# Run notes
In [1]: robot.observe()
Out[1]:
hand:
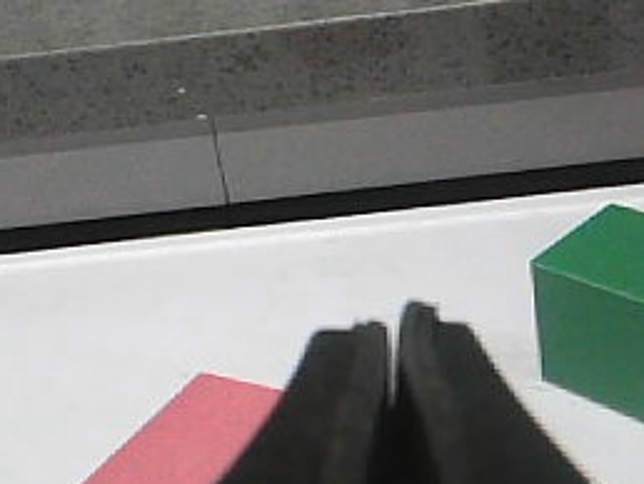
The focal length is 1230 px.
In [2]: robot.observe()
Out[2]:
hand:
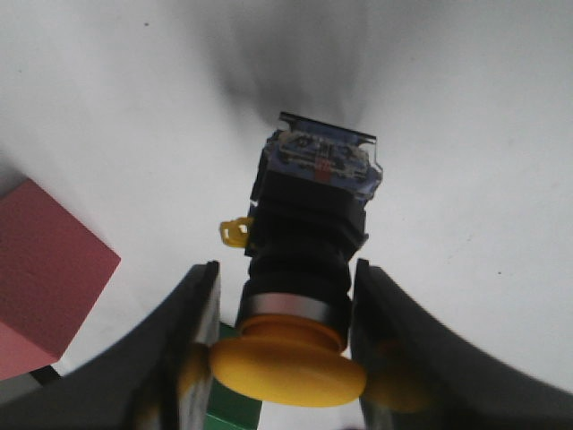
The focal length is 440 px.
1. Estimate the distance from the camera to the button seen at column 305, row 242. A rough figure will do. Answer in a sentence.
Its depth is about 11 cm.
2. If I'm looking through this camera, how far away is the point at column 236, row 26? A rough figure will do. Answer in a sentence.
That's 14 cm.
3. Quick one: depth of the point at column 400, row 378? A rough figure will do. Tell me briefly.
Somewhere near 8 cm.
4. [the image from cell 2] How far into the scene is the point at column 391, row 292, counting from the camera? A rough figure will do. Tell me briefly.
Roughly 10 cm.
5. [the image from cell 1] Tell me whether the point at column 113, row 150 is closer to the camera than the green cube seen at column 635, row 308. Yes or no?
No
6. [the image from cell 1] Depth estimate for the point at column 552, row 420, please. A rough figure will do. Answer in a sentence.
The point at column 552, row 420 sits about 42 cm away.
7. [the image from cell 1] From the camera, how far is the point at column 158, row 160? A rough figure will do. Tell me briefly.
Roughly 56 cm from the viewpoint.
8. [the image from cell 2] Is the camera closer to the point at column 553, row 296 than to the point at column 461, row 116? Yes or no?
No
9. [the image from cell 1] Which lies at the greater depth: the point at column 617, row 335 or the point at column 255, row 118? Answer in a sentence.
The point at column 255, row 118 is the more distant one.
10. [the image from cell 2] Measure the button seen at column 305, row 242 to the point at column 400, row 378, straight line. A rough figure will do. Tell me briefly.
About 4 cm apart.
